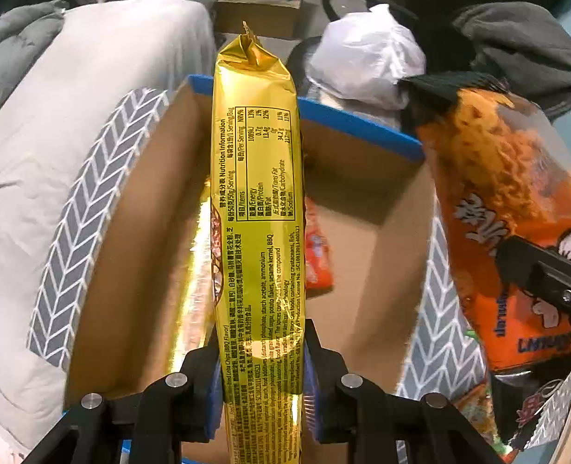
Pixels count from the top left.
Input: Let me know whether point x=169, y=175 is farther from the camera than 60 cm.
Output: no
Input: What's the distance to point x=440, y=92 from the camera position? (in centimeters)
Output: The depth is 7.8 cm.
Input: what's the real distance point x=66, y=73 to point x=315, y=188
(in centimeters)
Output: About 94.5 cm.
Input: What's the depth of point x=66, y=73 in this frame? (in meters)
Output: About 0.623 m from the camera.
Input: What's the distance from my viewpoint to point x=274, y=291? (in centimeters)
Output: The camera is 8.8 cm from point x=274, y=291.
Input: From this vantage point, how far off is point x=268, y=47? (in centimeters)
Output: Somewhere near 127.7 cm.
